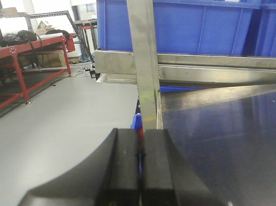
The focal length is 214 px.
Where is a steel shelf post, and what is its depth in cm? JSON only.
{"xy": [145, 64], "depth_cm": 59.0}
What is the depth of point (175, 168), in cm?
8.2
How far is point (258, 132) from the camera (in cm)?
37.9
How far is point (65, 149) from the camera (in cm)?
166.7
